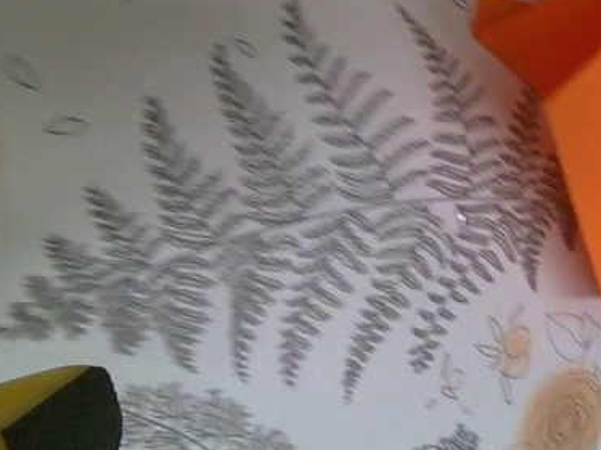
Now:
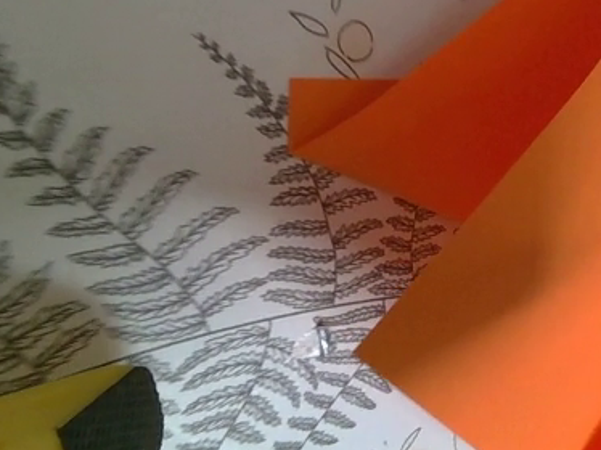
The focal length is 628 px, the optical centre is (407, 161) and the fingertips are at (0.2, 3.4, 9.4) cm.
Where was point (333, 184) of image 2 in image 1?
[471, 109]
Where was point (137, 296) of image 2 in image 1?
[355, 169]
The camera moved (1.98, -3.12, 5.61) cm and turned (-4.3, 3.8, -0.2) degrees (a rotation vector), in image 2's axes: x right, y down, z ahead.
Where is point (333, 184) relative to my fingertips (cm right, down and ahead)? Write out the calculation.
Same point in image 1: (471, 109)
Lens distortion: small
Corrected for the turn = (471, 109) rotated by (4.3, -3.8, 0.2) degrees = (430, 62)
Parallax in y = 62 − 184 = -122 px
Pixels from centre = 62 − 161 = -99 px
Depth = (focal length × move down − pixels from centre × move ahead) ÷ parallax = (628 × (-3.12) − (-99) × 5.61) ÷ (-122) = (-1959.36 − (-555.39)) ÷ (-122) = -1403.97 ÷ (-122) = 11.5 cm
Right of the camera = (x − centre x) × depth ÷ focal length = (333 − 407) × 11.5 ÷ 628 = -1.4 cm
Down from the camera = (y − centre y) × depth ÷ focal length = (184 − 161) × 11.5 ÷ 628 = 0.4 cm
From the fingertips = (right, down, depth) − fingertips = (-1.4, 0.4, 11.5) − (0.2, 3.4, 9.4) = (-1.6, -3.0, 2.1) cm
Would the fingertips close on that exact spot? no
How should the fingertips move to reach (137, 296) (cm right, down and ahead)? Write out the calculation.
Same point in image 1: (355, 169)
Lens distortion: small
Corrected for the turn = (355, 169) rotated by (4.3, -3.8, 0.2) degrees = (313, 121)
Parallax in x = 313 − 137 = 176 px
Pixels from centre = 313 − 407 = -94 px
Depth = (focal length × move right − pixels from centre × move ahead) ÷ parallax = (628 × 1.98 − (-94) × 5.61) ÷ 176 = (1243.44 − (-527.34)) ÷ 176 = 1770.78 ÷ 176 = 10.1 cm
Right of the camera = (x − centre x) × depth ÷ focal length = (137 − 407) × 10.1 ÷ 628 = -4.3 cm
Down from the camera = (y − centre y) × depth ÷ focal length = (296 − 161) × 10.1 ÷ 628 = 2.2 cm
From the fingertips = (right, down, depth) − fingertips = (-4.3, 2.2, 10.1) − (0.2, 3.4, 9.4) = (-4.5, -1.2, 0.7) cm
Would the fingertips close on that exact spot? maybe
